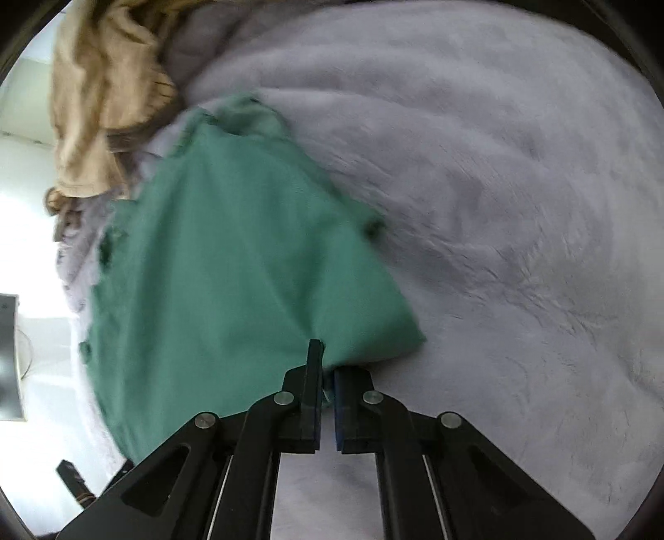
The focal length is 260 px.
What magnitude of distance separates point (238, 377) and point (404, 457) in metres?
0.109

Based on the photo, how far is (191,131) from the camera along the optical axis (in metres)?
0.193

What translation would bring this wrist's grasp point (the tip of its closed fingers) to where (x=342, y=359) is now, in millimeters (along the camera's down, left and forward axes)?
(-6, -4, -33)

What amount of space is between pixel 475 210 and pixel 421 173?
35 mm

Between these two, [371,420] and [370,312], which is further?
[370,312]

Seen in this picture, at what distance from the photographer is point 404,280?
124 millimetres

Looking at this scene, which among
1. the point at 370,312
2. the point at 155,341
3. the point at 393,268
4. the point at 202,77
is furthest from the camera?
the point at 202,77

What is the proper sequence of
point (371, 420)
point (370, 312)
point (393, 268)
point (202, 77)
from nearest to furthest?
point (371, 420) → point (370, 312) → point (393, 268) → point (202, 77)

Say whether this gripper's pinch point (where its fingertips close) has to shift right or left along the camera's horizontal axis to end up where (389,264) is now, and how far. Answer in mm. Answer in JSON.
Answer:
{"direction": "right", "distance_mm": 29}

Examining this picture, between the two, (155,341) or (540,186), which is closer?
(540,186)

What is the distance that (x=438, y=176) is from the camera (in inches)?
4.62

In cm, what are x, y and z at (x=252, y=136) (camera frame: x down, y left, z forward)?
(-10.3, 5.5, 15.6)

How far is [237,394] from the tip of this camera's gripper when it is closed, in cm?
6.2

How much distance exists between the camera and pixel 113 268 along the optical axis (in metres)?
0.260

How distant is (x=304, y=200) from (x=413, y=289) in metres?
0.070

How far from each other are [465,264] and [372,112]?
4.36 inches

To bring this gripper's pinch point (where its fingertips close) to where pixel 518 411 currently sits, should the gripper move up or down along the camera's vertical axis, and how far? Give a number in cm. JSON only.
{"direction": "down", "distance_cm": 2.5}

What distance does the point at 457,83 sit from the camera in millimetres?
112

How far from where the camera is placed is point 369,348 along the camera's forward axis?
0.097 metres

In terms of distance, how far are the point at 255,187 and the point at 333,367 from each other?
0.104 meters

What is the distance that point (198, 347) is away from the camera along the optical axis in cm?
15.3

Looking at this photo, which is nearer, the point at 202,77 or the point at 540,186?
the point at 540,186

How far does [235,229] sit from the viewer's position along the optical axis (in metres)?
0.143

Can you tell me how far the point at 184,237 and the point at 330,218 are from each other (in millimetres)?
125

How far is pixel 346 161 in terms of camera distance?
0.468 ft

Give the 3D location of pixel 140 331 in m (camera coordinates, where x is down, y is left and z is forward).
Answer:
(0.042, 0.160, 0.171)

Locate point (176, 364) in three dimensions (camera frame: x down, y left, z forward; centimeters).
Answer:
(6.1, 11.2, 15.6)
